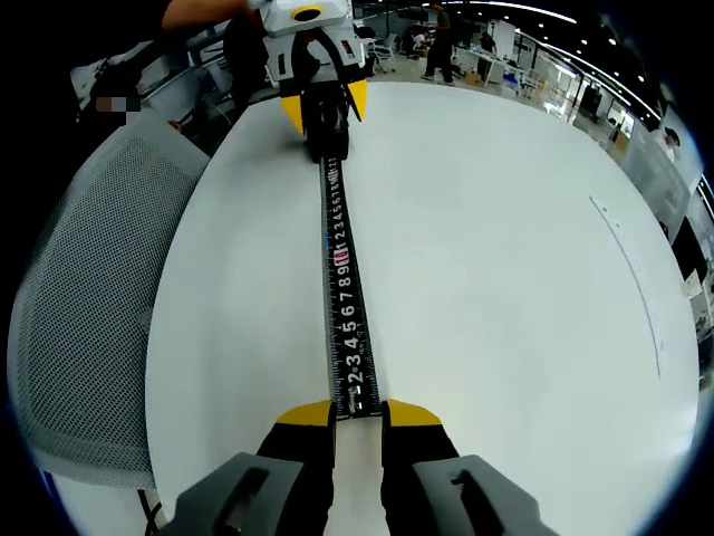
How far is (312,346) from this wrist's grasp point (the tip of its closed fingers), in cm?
4.5

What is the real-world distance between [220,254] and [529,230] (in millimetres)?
281

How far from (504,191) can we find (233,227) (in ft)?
0.883

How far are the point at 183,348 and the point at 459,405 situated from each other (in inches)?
8.05

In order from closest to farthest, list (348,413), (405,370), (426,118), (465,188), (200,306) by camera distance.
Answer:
(348,413), (405,370), (200,306), (465,188), (426,118)

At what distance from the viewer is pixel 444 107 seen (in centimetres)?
28.5

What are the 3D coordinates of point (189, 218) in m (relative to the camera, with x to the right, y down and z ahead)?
(-0.198, -0.075, 0.211)

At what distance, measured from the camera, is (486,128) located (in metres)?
0.256

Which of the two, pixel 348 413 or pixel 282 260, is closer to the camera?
pixel 348 413

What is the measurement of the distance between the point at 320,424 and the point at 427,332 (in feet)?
0.298

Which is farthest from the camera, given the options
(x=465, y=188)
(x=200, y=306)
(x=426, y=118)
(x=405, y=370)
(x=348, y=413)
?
(x=426, y=118)

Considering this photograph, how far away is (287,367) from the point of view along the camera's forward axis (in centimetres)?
13.8

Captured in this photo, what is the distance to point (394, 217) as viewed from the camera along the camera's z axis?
18.4cm

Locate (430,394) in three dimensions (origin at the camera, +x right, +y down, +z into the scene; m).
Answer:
(0.041, 0.067, 0.126)

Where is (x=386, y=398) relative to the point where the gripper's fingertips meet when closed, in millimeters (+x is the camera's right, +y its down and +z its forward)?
(11, 6, 2)

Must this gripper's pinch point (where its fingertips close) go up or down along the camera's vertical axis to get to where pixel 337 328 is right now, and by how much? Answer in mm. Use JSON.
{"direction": "up", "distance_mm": 34}

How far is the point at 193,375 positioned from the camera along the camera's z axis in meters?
0.136

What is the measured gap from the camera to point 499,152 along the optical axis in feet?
0.749

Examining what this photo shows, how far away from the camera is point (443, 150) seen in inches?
8.91

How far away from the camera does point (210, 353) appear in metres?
0.143

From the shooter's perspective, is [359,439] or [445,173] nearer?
[359,439]

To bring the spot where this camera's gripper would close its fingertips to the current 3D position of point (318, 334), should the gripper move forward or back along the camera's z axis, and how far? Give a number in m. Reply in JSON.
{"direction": "forward", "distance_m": 0.021}

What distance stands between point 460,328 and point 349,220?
0.117m

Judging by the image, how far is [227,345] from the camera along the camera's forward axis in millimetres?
146

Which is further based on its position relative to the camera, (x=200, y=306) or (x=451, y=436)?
(x=200, y=306)

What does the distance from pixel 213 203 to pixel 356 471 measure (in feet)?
0.916

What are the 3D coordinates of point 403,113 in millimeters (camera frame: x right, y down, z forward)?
(61, -245, 272)
